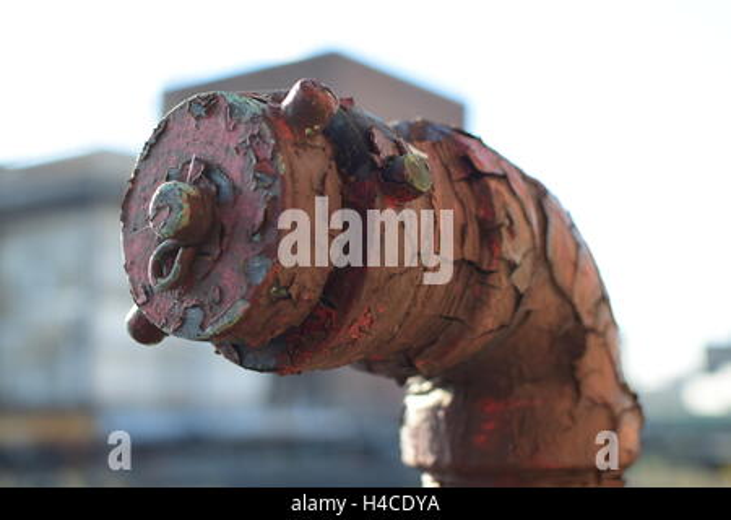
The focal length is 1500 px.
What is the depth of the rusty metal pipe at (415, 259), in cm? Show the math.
Edges: (134, 167), (644, 419)
Actual size ~ 22.4 cm
Size in the image = sqrt((644 - 134)**2 + (419 - 167)**2) = 569 px
Distance = focal length * actual size / size in the image = 1500 * 22.4 / 569 = 59.1 cm
